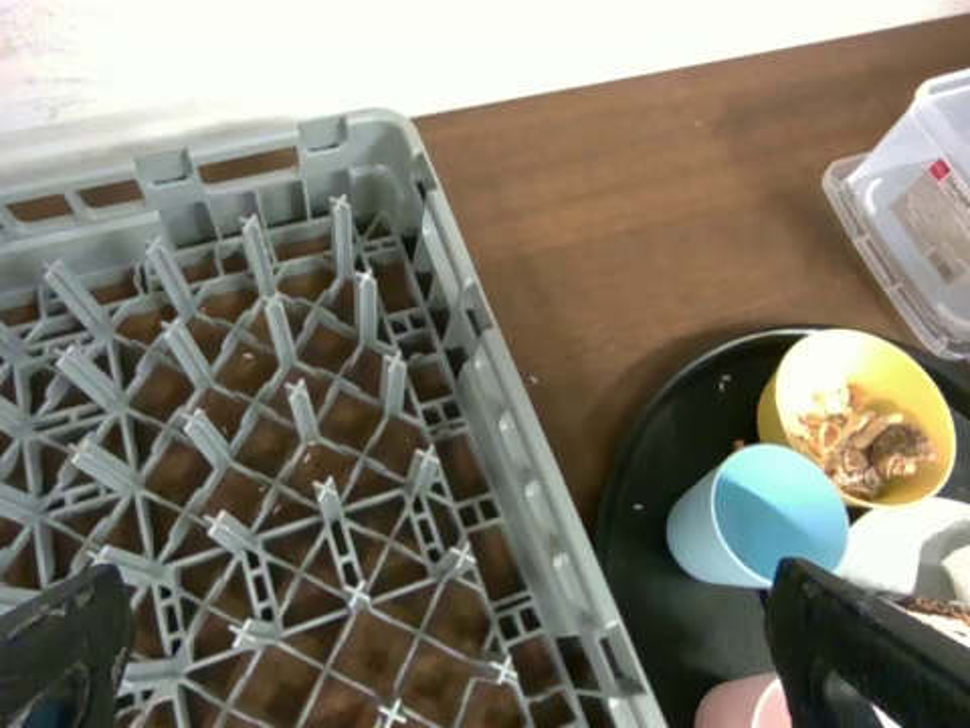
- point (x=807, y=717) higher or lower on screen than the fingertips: lower
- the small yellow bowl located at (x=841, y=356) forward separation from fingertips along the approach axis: 33.4 cm
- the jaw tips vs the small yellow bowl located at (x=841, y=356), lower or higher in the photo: lower
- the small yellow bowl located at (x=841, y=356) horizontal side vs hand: right
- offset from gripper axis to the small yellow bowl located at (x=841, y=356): right 26.6 cm, then down 11.9 cm
